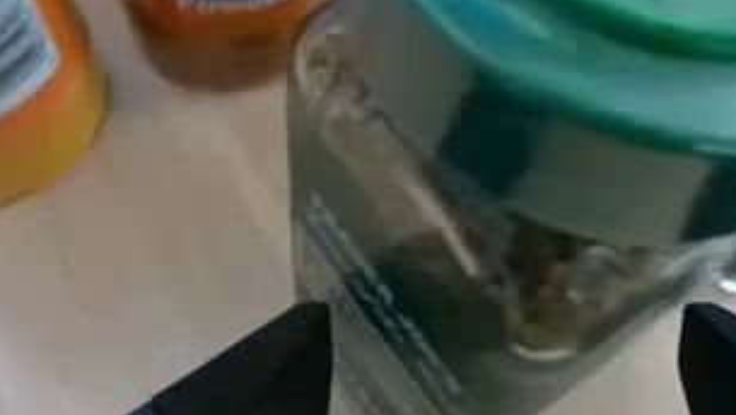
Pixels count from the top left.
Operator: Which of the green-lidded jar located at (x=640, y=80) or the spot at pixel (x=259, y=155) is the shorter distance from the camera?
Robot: The green-lidded jar located at (x=640, y=80) is closest.
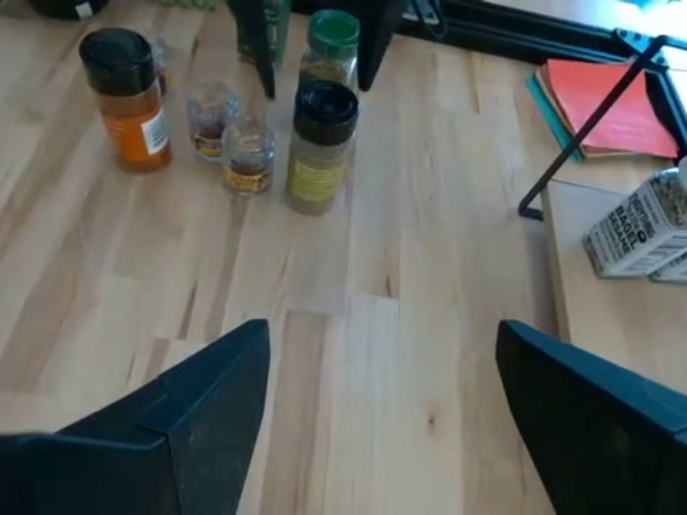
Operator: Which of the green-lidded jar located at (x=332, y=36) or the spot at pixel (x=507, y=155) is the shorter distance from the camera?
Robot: The green-lidded jar located at (x=332, y=36) is closest.
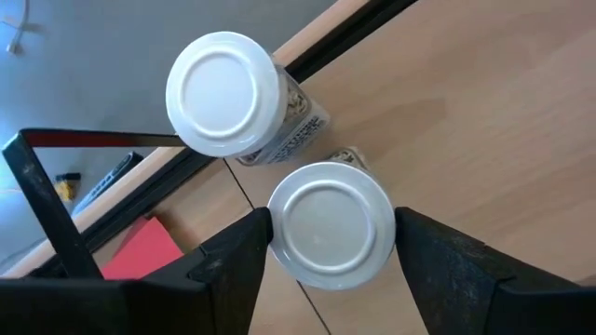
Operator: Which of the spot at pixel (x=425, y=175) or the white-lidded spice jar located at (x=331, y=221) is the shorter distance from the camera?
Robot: The white-lidded spice jar located at (x=331, y=221) is closest.
